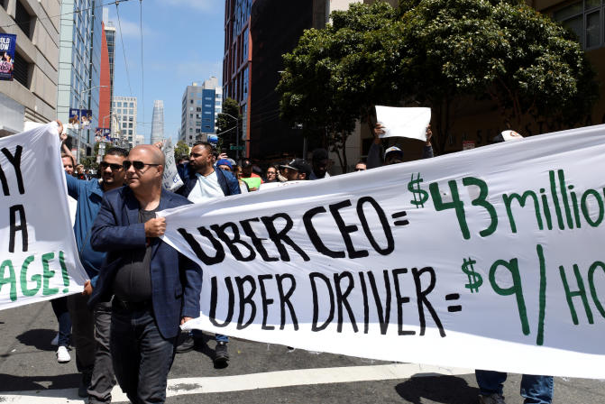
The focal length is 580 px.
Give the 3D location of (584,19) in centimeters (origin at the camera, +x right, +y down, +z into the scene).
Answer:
(808, -525, 1660)

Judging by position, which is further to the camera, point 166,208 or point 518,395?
point 518,395

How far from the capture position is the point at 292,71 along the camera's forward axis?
27388 mm

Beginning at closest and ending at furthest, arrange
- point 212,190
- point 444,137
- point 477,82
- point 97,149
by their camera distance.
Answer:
1. point 212,190
2. point 477,82
3. point 444,137
4. point 97,149

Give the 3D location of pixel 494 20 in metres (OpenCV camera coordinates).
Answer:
(5.06, -4.80, 15.19)

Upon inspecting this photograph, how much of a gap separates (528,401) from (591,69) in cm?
1330

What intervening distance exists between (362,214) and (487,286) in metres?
0.79

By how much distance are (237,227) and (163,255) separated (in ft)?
1.60

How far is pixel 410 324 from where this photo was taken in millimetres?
3282

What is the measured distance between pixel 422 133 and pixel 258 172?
9.46ft

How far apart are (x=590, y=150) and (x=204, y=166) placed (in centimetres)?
365

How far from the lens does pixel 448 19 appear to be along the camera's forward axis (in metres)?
15.6

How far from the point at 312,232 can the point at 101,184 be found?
7.31ft

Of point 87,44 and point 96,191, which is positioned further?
point 87,44

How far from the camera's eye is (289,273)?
3.49m

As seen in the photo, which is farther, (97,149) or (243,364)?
(97,149)

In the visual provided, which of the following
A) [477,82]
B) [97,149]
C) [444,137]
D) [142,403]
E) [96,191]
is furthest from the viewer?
[97,149]

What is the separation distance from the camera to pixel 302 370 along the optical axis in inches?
206

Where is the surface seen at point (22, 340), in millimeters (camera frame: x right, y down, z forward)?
(-2947, 1456, 6052)

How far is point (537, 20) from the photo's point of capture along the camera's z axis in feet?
50.1

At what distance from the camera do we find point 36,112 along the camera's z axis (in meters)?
32.3

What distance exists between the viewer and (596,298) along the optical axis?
124 inches

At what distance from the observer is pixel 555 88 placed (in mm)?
14320
